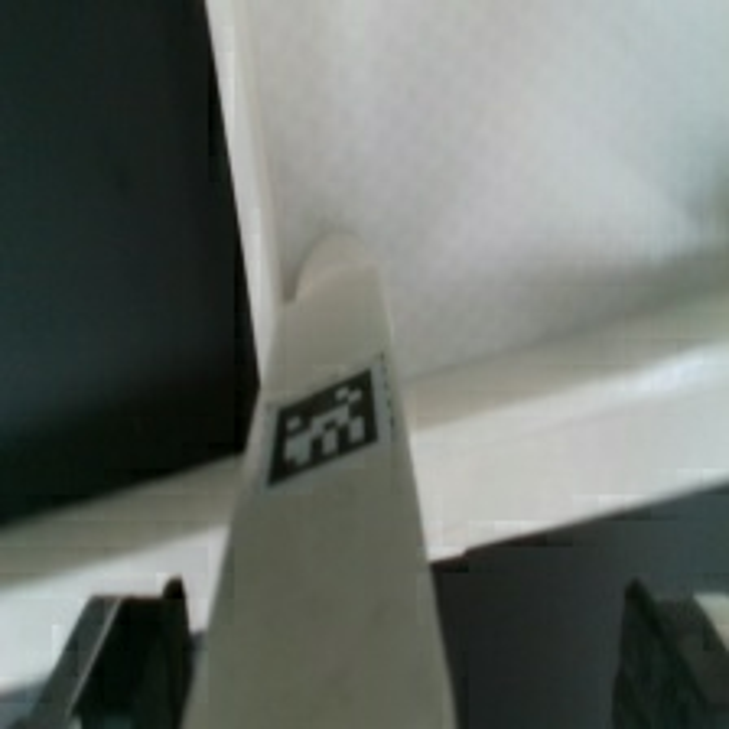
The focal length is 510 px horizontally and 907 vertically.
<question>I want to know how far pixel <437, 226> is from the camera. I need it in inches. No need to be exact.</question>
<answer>7 inches, roughly.</answer>
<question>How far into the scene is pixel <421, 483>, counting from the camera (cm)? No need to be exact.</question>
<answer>I'd estimate 17 centimetres.</answer>
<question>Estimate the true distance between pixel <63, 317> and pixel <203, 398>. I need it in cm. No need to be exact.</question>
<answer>Straight line: 5 centimetres.</answer>
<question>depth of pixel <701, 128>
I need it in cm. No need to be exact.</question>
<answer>It's about 18 centimetres away.</answer>
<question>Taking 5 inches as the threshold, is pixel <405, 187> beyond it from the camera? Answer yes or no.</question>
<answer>yes</answer>
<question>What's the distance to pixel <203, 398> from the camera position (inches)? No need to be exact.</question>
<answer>Pixel <203, 398> sits about 7 inches away.</answer>
